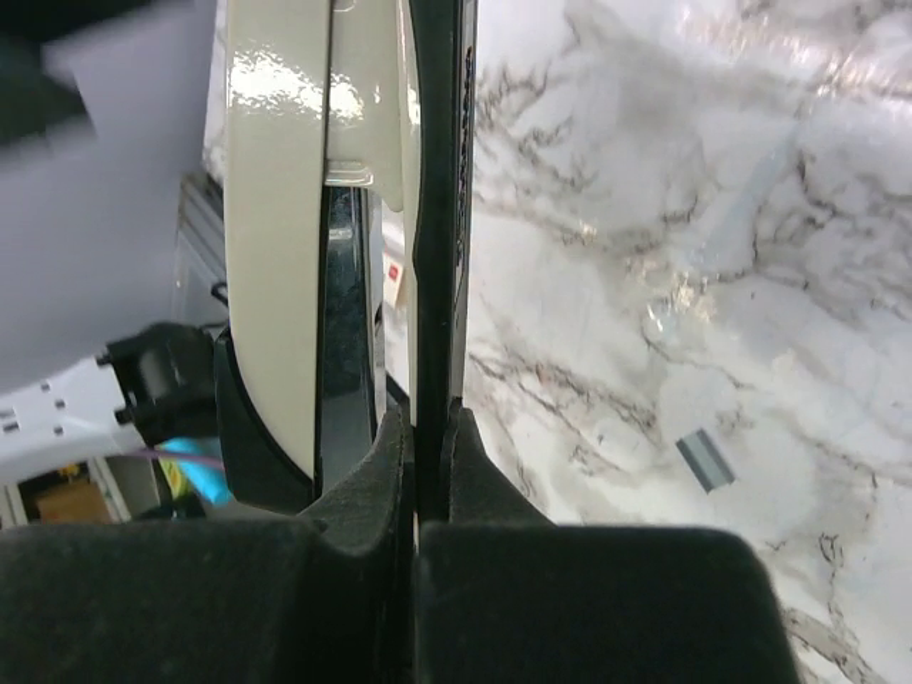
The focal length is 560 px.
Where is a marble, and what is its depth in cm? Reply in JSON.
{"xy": [703, 459], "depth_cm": 25.9}
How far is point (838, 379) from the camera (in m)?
0.215
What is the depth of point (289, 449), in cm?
13.6
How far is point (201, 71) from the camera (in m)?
0.571
